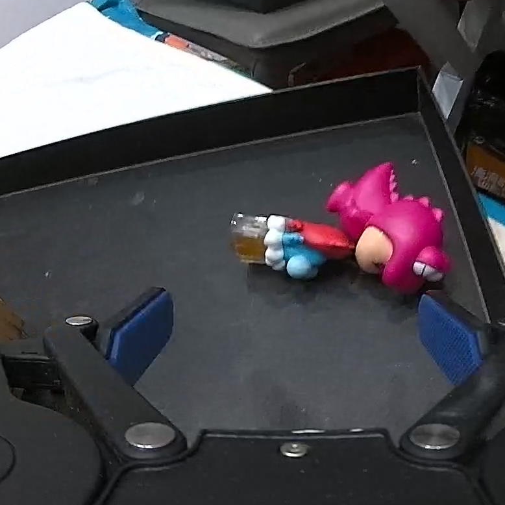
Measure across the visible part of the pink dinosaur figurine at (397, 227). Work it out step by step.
Actual size ≈ 3.9 cm
Edge pixels: (355, 251), (434, 207)
Size in pixels = √((434 - 355)² + (251 - 207)²) = 90 px
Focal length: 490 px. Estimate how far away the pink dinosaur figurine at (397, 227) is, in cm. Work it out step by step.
Depth = focal length × actual size / size in pixels = 490 × 3.9 / 90 = 21.2 cm
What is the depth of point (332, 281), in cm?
21.9
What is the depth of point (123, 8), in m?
0.625
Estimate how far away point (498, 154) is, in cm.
58.1
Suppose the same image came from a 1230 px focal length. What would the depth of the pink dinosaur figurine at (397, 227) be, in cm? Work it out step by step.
Depth = focal length × actual size / size in pixels = 1230 × 3.9 / 90 = 53.3 cm
